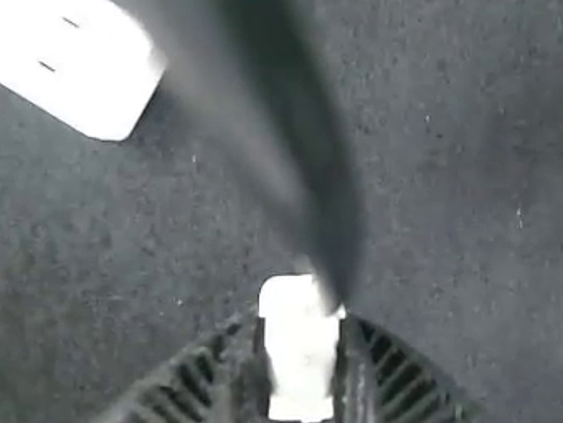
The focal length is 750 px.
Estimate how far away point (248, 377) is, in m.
0.117
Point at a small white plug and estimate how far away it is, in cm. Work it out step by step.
Position in the image: (299, 341)
Opposite edges: (264, 347), (335, 347)
Size in the image = 335 - 264 = 71 px
True size ≈ 1.2 cm
Distance from the camera = focal length · true size / size in the image = 750 · 1.2 / 71 = 12.7 cm
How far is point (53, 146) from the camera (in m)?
0.202
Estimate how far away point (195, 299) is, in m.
0.206
